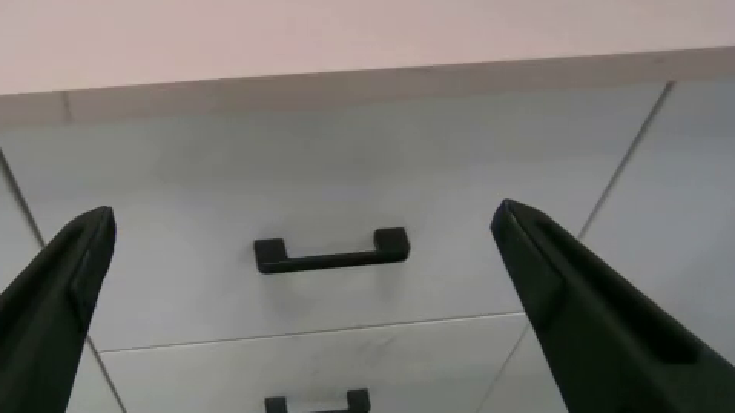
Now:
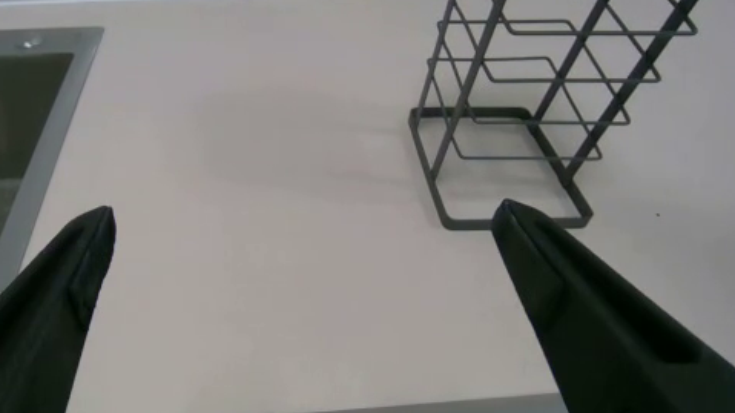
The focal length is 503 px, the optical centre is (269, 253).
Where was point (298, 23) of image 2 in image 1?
out of view
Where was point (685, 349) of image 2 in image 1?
on the gripper
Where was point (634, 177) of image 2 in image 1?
out of view
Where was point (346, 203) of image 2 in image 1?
out of view
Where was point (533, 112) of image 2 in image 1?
out of view
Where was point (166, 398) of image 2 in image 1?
[111, 41]
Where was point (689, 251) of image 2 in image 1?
out of view
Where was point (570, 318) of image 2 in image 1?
on the gripper
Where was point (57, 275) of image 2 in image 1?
on the gripper
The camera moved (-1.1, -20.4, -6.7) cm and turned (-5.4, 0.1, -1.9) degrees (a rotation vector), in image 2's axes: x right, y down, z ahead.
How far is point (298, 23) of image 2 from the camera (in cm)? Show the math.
Match in image 1: out of view, so can't triangulate
Depth by eye ≈ 59.5 cm
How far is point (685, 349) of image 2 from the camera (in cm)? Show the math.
Match in image 1: it moves with the camera, so can't triangulate
Depth by eye ≈ 7.9 cm
